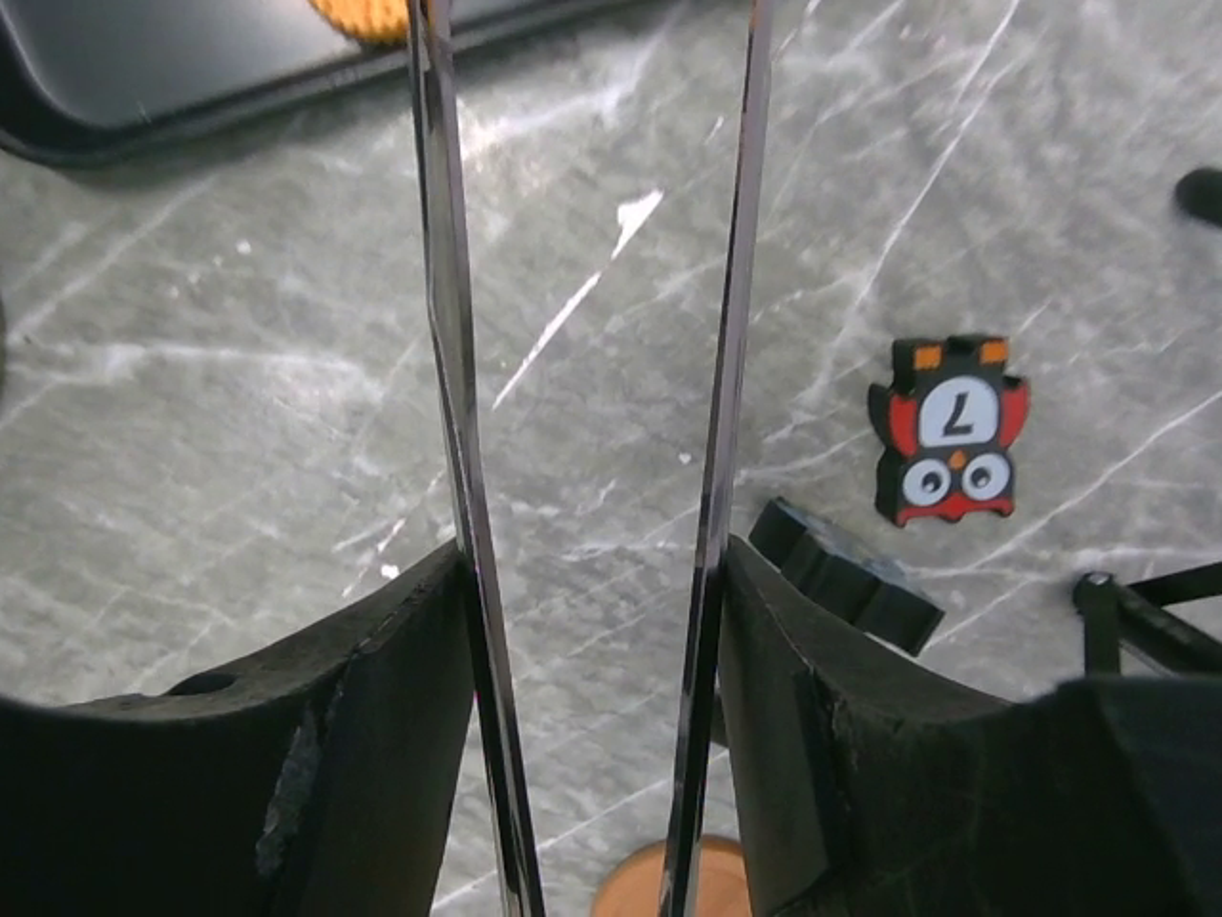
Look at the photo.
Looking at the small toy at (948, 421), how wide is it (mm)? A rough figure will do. 53mm
